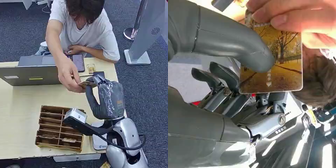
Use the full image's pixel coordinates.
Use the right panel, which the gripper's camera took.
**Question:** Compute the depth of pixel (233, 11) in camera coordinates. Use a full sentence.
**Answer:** The camera is separated from pixel (233, 11) by 0.6m.

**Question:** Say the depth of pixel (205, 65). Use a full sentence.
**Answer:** Pixel (205, 65) lies at roughly 1.6m from the camera.

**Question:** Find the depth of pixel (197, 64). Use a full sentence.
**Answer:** Pixel (197, 64) has a depth from the camera of 2.3m.

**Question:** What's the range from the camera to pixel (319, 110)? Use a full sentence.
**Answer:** The image puts pixel (319, 110) at a depth of 1.9m.

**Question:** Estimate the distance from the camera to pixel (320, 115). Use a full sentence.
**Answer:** The estimated depth of pixel (320, 115) from the camera is 2.0m.

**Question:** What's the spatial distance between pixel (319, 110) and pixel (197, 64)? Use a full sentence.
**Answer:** Pixel (319, 110) and pixel (197, 64) are 1.8m apart.

